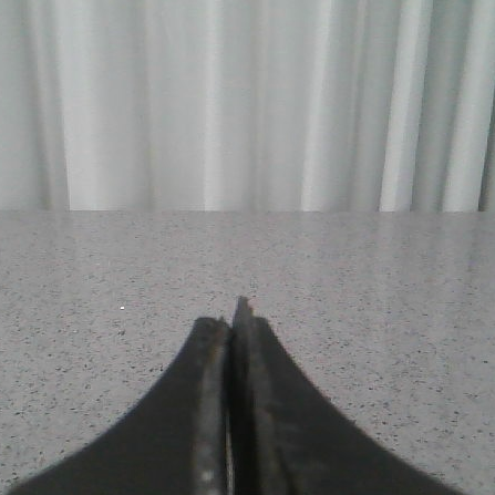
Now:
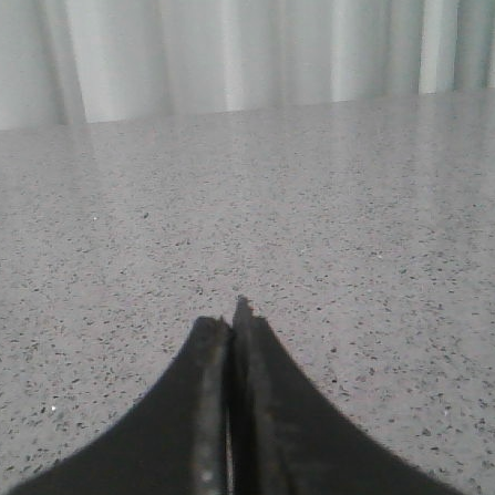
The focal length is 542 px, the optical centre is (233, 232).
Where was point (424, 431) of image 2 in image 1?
out of view
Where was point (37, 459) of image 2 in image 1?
out of view
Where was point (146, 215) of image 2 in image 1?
[122, 330]
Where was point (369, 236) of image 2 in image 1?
[323, 377]
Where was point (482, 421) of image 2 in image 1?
out of view
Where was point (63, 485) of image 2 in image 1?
on the gripper
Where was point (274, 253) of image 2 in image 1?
hidden
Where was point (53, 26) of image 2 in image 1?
[49, 119]
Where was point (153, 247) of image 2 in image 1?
[126, 370]
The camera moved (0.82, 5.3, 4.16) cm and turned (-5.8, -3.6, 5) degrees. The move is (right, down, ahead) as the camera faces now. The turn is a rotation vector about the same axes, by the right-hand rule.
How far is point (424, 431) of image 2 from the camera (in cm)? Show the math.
Match in image 1: out of view, so can't triangulate
Estimated depth ~ 19.5 cm
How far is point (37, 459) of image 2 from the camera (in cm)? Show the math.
Match in image 1: out of view, so can't triangulate
Estimated depth ~ 20.0 cm
